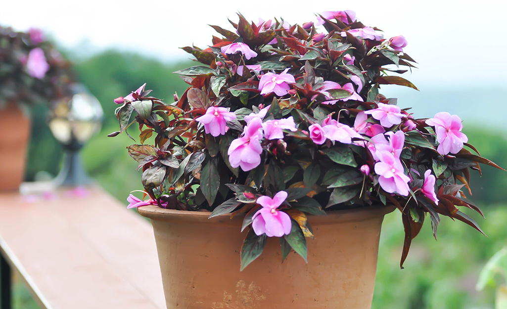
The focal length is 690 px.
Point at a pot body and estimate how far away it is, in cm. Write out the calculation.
Position in the image: (265, 276)
Endpoints: (160, 260), (375, 264)
Size in the image = √((375 − 160)² + (264 − 260)²) = 215 px
Physical size ≈ 27.3 cm
Distance = focal length × physical size ÷ size in the image = 690 × 27.3 ÷ 215 = 87.6 cm
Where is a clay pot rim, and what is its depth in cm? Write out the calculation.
Position in the image: (237, 219)
Endpoints: (141, 214), (394, 208)
Size in the image = √((394 − 141)² + (214 − 208)²) = 253 px
Physical size ≈ 31.9 cm
Distance = focal length × physical size ÷ size in the image = 690 × 31.9 ÷ 253 = 87.0 cm
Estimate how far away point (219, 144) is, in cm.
85.4
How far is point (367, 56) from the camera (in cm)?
92.1
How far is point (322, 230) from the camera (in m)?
0.858
